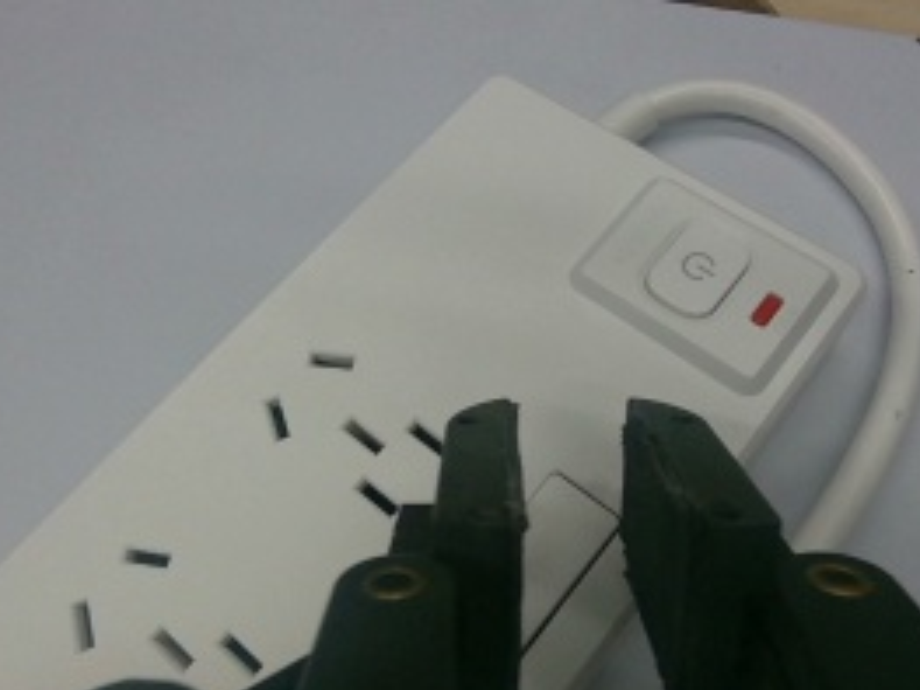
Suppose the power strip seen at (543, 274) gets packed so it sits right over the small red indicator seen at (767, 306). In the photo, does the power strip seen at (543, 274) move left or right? right
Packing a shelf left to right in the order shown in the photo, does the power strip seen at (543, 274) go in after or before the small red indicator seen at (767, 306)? before
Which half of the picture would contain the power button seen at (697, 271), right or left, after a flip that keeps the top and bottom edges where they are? left
